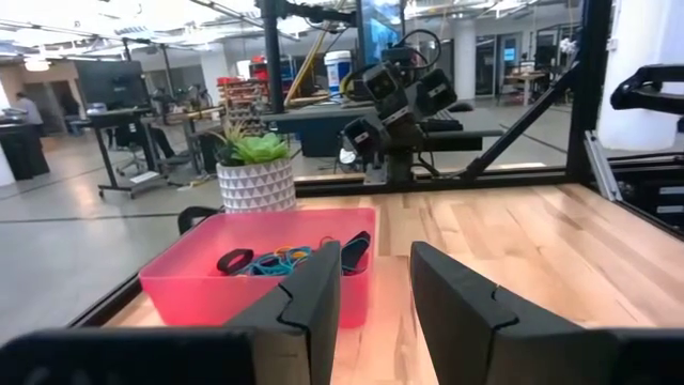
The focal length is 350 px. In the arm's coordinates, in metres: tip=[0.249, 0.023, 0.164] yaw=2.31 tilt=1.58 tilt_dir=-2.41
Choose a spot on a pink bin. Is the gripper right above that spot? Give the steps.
Pink bin: at (198, 297)
Spot straight below the gripper: below the image
Gap right in the image ~ -0.178 m
Gap up in the image ~ 0.208 m
Image right, in the arm's axes = (cos(yaw), sin(yaw)) = (cos(2.31), sin(2.31)) = (-0.674, 0.739)
Image up, in the arm's axes = (-sin(yaw), cos(yaw)) = (-0.739, -0.674)
Move = gap right * image right + gap up * image up = -0.178 * (-0.674, 0.739) + 0.208 * (-0.739, -0.674) = (-0.034, -0.272) m
New position = tip + move = (0.249, 0.023) + (-0.034, -0.272) = (0.215, -0.249) m
Length of the move = sqrt((-0.034)**2 + (-0.272)**2) = 0.274 m
Lined up (within 0.02 m)? 0.274 >= 0.02, so no
